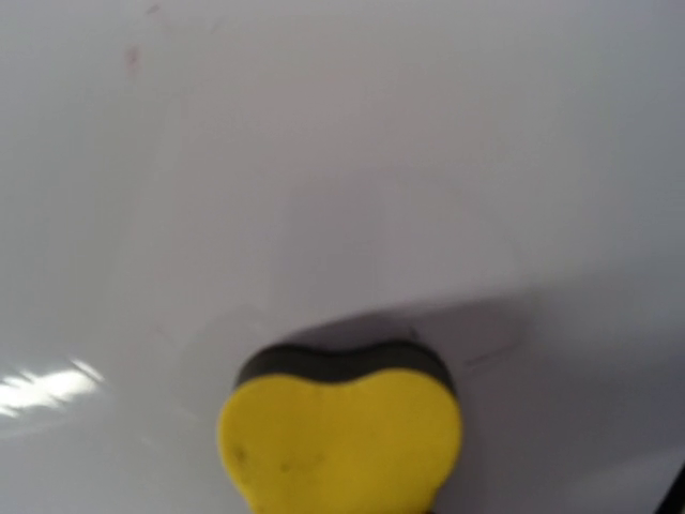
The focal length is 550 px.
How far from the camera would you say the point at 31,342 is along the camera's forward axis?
0.101m

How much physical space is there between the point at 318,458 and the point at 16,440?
2.86 inches

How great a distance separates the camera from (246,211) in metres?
0.097

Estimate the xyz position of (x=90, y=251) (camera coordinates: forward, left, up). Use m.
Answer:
(0.099, 0.047, 0.001)

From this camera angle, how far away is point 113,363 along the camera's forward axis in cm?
10.2

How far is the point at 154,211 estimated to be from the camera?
0.097 metres

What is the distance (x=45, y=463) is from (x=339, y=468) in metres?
0.070

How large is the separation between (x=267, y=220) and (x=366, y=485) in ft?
0.158

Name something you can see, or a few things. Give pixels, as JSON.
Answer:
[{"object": "yellow heart-shaped sponge eraser", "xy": [340, 439]}]

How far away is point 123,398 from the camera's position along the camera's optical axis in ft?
0.337

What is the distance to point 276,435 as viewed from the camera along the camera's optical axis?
0.251 ft

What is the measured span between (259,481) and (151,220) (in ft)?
0.165

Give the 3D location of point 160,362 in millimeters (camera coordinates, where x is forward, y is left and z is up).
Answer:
(102, 34, -20)

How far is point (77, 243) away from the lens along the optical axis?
3.90 inches

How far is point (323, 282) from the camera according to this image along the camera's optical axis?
99mm
